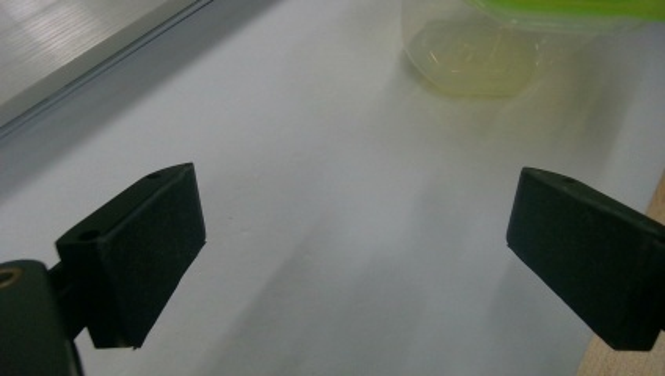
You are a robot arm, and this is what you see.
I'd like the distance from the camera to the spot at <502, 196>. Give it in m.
0.144m.
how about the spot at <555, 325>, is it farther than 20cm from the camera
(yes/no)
No.
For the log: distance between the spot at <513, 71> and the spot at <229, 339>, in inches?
Straight line: 7.4in.
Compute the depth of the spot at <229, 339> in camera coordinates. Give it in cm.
That's 12.1cm.
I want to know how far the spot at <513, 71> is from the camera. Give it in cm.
18.1cm or so.
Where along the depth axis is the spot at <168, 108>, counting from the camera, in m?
It's about 0.183m away.
